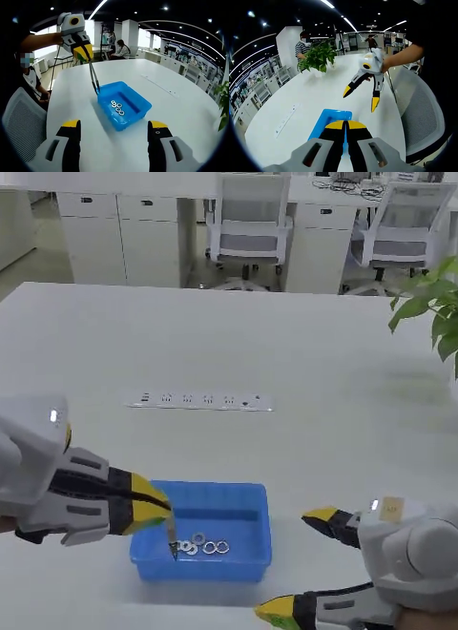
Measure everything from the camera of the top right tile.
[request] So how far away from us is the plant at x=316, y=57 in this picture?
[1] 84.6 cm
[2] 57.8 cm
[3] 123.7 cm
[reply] [2] 57.8 cm
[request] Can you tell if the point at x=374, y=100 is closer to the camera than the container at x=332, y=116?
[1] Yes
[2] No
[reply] [1] Yes
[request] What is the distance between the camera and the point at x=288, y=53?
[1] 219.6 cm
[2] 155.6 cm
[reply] [1] 219.6 cm
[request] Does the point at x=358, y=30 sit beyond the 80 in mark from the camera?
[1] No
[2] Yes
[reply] [2] Yes
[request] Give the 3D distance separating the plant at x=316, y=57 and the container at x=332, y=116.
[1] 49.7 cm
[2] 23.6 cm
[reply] [1] 49.7 cm
